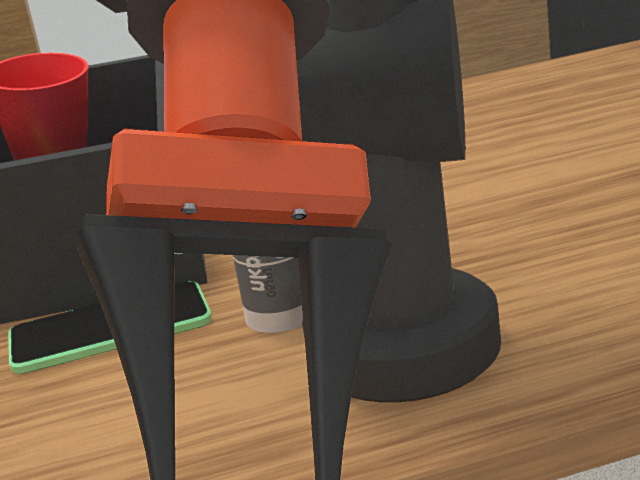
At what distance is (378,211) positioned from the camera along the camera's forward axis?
1.944ft

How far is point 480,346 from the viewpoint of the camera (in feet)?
2.034

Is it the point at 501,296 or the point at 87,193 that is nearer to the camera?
the point at 501,296

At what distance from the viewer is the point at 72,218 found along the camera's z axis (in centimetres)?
77.5

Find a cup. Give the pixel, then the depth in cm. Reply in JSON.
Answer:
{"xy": [45, 107], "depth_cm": 90.5}

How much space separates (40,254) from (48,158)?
7.4 cm

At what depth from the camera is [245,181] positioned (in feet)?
1.052

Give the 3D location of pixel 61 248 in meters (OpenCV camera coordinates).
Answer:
(-0.192, 0.006, 0.783)

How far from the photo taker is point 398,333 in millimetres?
622

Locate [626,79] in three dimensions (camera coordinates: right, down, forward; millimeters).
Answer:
(331, -173, 1136)

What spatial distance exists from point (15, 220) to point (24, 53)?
3381 millimetres

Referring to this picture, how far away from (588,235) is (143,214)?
1.755 ft

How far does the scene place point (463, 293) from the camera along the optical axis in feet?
2.154

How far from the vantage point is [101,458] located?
2.000ft

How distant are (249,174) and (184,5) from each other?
0.226ft

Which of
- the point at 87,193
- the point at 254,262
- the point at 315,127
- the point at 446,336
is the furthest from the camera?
the point at 87,193

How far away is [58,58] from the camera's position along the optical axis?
3.176ft

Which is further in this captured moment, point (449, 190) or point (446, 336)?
point (449, 190)
